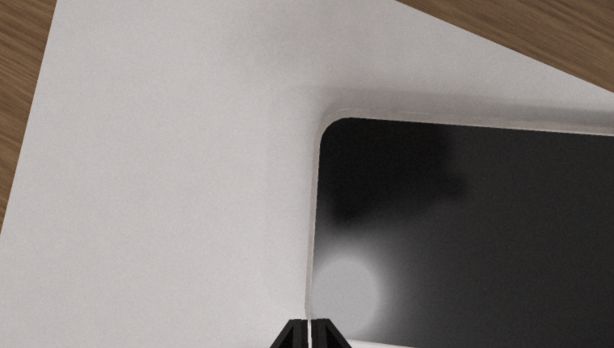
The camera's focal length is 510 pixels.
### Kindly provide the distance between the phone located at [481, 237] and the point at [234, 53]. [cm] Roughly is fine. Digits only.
9

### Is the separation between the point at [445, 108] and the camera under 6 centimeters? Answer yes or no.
No.

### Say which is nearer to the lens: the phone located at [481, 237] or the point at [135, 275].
phone located at [481, 237]

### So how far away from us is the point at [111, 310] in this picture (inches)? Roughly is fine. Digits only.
7

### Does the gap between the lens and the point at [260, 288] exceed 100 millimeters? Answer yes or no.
Yes.

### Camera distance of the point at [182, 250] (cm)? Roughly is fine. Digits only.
17

